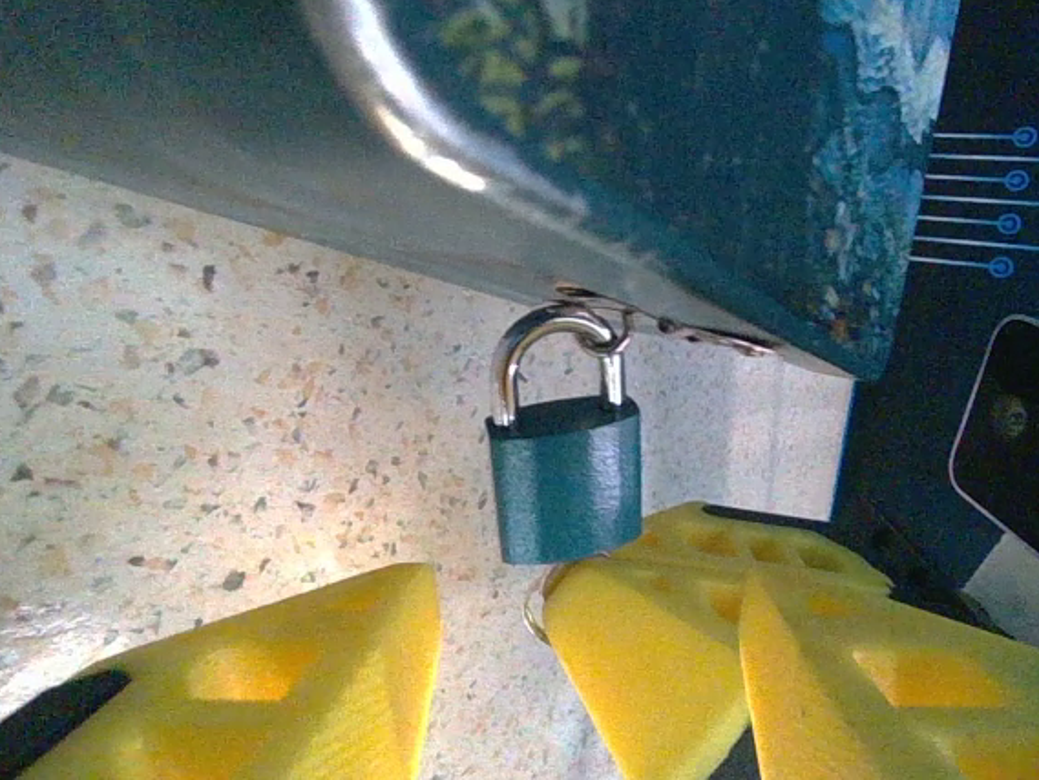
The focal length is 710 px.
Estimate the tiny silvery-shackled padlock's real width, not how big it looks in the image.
24 mm

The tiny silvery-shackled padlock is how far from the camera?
109 mm

